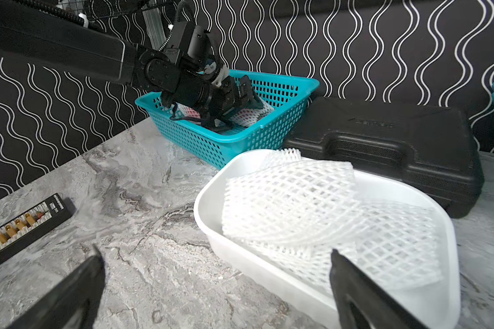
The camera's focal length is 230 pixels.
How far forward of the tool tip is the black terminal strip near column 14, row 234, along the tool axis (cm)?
19.3 cm.
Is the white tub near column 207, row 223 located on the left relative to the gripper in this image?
Yes.
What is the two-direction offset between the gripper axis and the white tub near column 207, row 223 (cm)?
Left by 1.7 cm, down by 11.8 cm.
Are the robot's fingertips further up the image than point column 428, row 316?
Yes.
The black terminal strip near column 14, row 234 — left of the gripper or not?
Yes.
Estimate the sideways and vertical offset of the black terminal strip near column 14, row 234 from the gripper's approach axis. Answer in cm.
Left by 32.6 cm, down by 19.5 cm.
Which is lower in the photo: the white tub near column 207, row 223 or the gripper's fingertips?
The gripper's fingertips.
